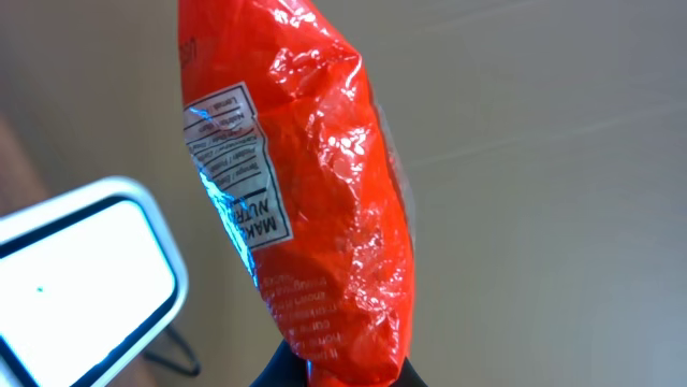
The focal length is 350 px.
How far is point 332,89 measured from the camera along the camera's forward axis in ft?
0.216

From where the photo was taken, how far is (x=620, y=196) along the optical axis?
28.2 centimetres

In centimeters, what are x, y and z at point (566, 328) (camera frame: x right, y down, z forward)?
(20.4, 12.2, 31.1)

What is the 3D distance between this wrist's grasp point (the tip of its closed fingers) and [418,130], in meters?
0.196

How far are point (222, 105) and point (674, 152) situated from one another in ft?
1.169

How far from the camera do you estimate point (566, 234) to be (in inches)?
11.36

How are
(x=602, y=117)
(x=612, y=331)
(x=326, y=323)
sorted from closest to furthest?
(x=326, y=323) → (x=602, y=117) → (x=612, y=331)

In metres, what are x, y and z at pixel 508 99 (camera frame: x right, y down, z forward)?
(0.127, -0.070, 0.261)

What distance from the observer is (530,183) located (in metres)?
0.277

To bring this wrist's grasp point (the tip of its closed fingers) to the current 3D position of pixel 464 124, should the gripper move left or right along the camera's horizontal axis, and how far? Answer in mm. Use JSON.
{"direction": "right", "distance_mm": 95}

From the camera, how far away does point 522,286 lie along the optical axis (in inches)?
11.79

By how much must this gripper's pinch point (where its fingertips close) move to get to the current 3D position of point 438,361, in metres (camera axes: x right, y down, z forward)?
(0.089, 0.118, 0.219)

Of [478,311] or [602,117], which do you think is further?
[478,311]

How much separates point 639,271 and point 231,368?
0.366 metres

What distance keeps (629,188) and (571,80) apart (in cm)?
10.4

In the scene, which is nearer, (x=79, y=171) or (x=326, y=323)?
(x=326, y=323)

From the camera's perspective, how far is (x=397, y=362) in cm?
6.1

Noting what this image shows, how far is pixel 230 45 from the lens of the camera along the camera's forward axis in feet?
0.207

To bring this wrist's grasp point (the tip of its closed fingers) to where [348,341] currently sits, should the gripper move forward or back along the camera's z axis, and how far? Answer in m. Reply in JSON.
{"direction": "back", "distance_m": 0.037}

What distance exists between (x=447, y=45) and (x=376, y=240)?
9.10 inches

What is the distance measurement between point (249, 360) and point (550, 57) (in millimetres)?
345

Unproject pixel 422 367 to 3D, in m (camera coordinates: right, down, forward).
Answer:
(0.075, 0.159, 0.316)

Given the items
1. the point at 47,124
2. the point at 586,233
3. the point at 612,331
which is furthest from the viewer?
the point at 612,331

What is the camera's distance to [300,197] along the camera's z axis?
0.199ft

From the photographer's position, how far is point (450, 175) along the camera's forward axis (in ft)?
0.893

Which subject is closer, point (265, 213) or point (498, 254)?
point (265, 213)
